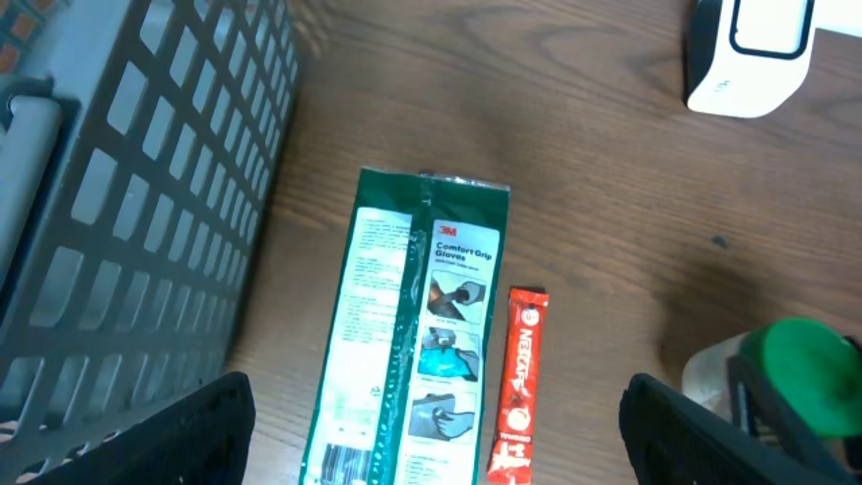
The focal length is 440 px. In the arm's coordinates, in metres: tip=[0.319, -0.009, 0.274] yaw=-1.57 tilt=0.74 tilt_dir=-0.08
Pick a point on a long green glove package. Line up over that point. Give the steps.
Long green glove package: pixel (396, 422)
Where the gripper would land: (406, 375)
Error right in the picture: about -0.007 m
Error up in the picture: about -0.035 m
Picture right, in the arm's axes = (cos(yaw), sin(yaw)) = (cos(-1.57), sin(-1.57)) = (0.001, -1.000)
Picture up, in the arm's axes = (-sin(yaw), cos(yaw)) = (1.000, 0.001)
Move = error right * picture right + error up * picture up = -0.007 * (0.001, -1.000) + (-0.035) * (1.000, 0.001) = (-0.035, 0.007) m
Target = tip + move = (0.319, -0.009) + (-0.035, 0.007) = (0.284, -0.002) m
Length of the move = sqrt((-0.035)^2 + 0.007^2) = 0.036 m
Lined up to begin with (within 0.02 m)? 0.036 >= 0.02, so no
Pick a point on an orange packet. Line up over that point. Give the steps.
Orange packet: pixel (516, 365)
Where the gripper would land: (406, 375)
Error right in the picture: about 0.091 m
Error up in the picture: about 0.009 m
Picture right, in the arm's axes = (cos(yaw), sin(yaw)) = (cos(-1.57), sin(-1.57)) = (0.001, -1.000)
Picture up, in the arm's axes = (-sin(yaw), cos(yaw)) = (1.000, 0.001)
Move = error right * picture right + error up * picture up = 0.091 * (0.001, -1.000) + 0.009 * (1.000, 0.001) = (0.009, -0.091) m
Target = tip + move = (0.319, -0.009) + (0.009, -0.091) = (0.328, -0.100) m
Length of the move = sqrt(0.009^2 + (-0.091)^2) = 0.091 m
Lined up to begin with (within 0.02 m)? 0.091 >= 0.02, so no
